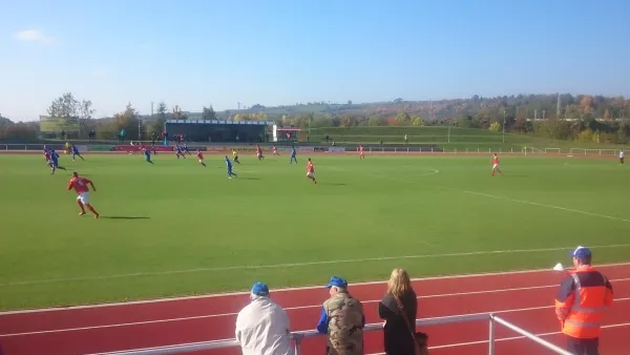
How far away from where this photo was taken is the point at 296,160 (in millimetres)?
53531

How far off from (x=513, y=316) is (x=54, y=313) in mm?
8675

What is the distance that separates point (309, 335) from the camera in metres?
4.60

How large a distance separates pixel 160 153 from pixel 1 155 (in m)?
17.3

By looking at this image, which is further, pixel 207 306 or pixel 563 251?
pixel 563 251

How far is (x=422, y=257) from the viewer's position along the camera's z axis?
46.0 feet

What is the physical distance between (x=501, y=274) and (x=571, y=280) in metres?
7.21

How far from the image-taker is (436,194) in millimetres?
27016

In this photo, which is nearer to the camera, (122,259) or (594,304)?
(594,304)

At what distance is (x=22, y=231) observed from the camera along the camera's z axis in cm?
1630

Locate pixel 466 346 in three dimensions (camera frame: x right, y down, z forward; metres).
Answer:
(2.49, 2.77, 8.53)

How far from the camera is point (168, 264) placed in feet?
42.5

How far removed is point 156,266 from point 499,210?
49.5 feet

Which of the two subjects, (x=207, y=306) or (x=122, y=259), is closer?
(x=207, y=306)

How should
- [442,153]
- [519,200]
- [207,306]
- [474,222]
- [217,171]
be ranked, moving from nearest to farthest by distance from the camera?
[207,306] < [474,222] < [519,200] < [217,171] < [442,153]

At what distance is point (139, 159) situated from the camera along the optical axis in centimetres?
5388

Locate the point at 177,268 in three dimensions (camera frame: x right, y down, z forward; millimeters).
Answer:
(-3327, 2205, 12602)

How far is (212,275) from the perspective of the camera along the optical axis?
476 inches

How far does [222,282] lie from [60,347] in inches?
153

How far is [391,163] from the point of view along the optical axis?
171 feet

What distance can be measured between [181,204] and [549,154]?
64506 mm

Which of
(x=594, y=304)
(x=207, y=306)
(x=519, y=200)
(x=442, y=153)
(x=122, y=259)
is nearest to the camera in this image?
(x=594, y=304)

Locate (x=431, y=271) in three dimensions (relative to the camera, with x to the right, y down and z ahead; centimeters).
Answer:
(286, 232, 1280)
